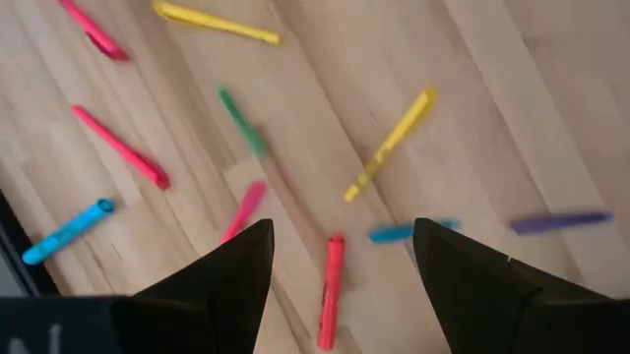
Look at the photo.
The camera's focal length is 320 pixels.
Prompt: Suppose a fan blew on the red marker located at <148, 167> from the side that faces away from the centre of the picture. Which way would it get pushed, left or right?
Response: Right

Prompt: If the red marker located at <148, 167> is to end up where the blue marker located at <51, 245> is now, must it go left or right in the camera view?
Response: Left

Prompt: Using column numbers that increase to the right, is the column of the blue marker located at <51, 245> the bigger number compared with the yellow marker located at <425, 99>?
Response: No

Prompt: Using screen coordinates where y increases downward, is the dy needed to move a cursor from the yellow marker located at <425, 99> to the pink marker located at <254, 195> positive or negative?
Response: Positive

Prompt: Cutting the photo along a vertical line between the pink marker located at <254, 195> and the yellow marker located at <425, 99>, which half, right or left, would the pink marker located at <254, 195> end up in?
Response: Left

